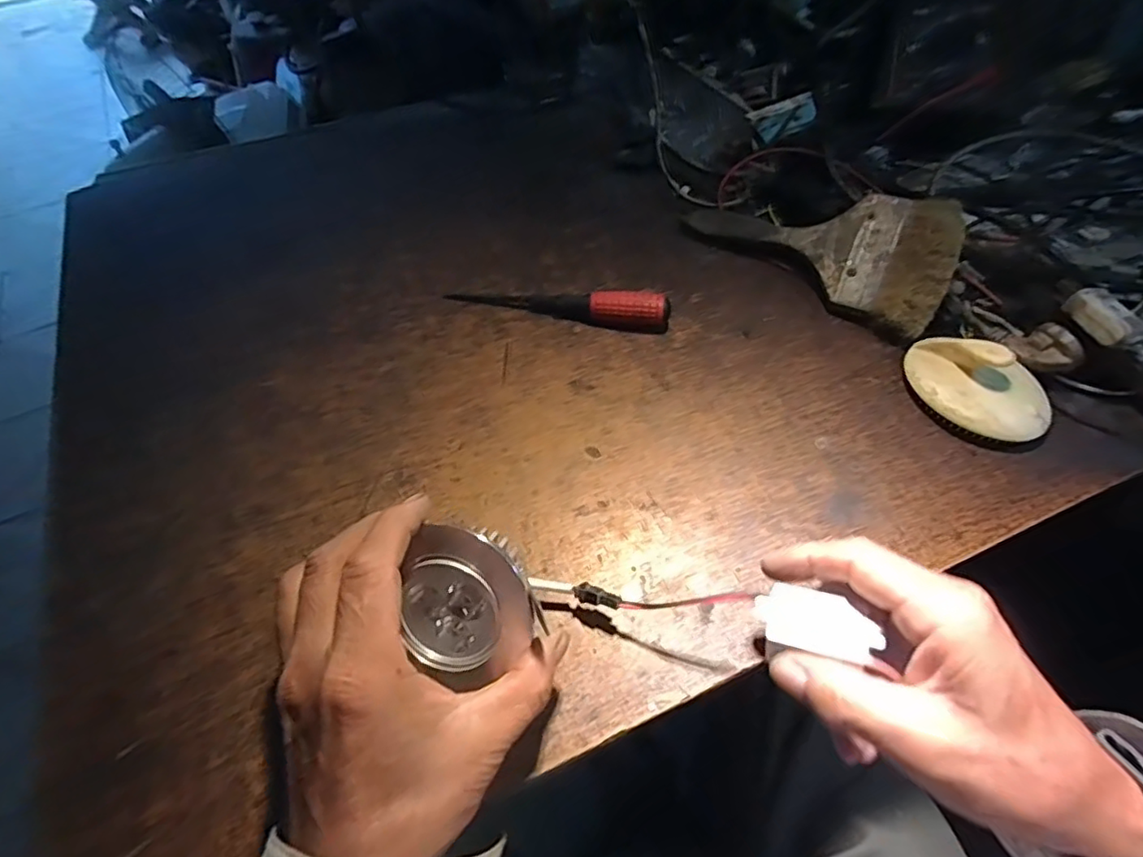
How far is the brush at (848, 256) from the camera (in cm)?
47.2
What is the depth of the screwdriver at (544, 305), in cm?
45.1
